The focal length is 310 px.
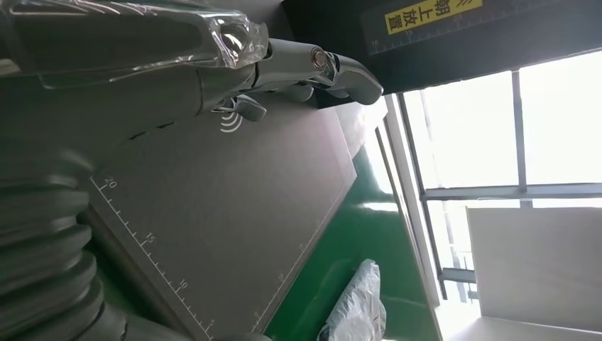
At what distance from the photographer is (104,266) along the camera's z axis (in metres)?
0.234

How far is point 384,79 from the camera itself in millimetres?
424

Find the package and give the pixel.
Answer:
(358, 302)

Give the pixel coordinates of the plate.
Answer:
[235,214]
